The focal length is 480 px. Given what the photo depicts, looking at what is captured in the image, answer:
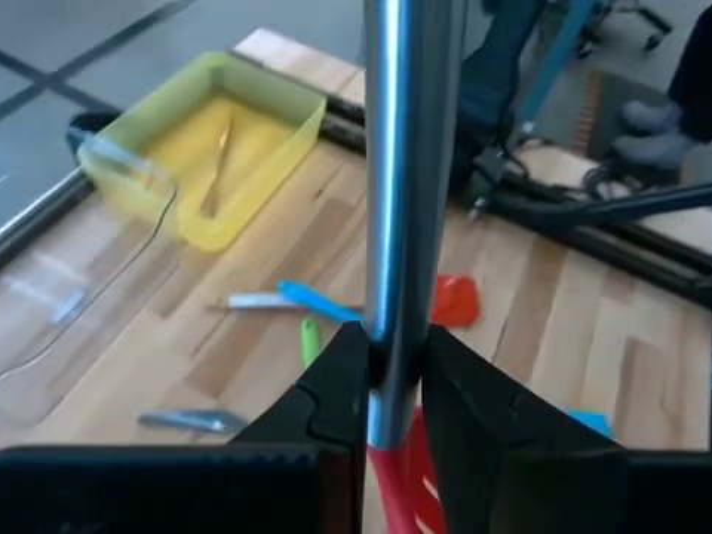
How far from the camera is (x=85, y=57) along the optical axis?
76.95 inches

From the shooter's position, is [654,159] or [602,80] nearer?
[654,159]

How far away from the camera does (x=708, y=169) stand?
2117mm

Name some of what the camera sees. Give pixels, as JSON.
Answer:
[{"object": "red part begins", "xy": [405, 467]}]

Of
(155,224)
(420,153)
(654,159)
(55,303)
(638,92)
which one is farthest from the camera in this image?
(638,92)

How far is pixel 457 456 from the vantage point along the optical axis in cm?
7.7

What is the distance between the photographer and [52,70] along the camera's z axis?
1.885m

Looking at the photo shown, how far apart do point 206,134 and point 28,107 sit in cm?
156.4

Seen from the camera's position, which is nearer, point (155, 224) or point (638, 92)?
point (155, 224)

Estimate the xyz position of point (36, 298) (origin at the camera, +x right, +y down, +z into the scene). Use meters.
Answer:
(-0.325, 0.032, 0.477)

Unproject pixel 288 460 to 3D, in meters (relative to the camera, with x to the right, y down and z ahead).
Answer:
(-0.005, 0.014, 0.035)

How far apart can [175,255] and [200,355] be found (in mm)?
126

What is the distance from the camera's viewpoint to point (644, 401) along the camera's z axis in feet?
1.656

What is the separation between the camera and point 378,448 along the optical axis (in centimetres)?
10.7

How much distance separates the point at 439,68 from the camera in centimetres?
6.6

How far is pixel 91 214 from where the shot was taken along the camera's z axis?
0.544m

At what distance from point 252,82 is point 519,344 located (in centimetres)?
48.3

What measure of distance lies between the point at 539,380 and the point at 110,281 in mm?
463
